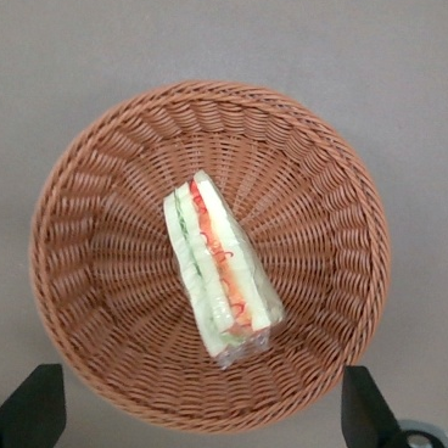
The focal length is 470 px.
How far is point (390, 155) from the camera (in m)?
0.43
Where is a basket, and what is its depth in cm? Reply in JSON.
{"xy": [118, 326], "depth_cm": 43.4}
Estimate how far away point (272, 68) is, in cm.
41.6
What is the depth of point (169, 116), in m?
0.39
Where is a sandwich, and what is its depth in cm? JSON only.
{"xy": [222, 270], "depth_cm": 33.7}
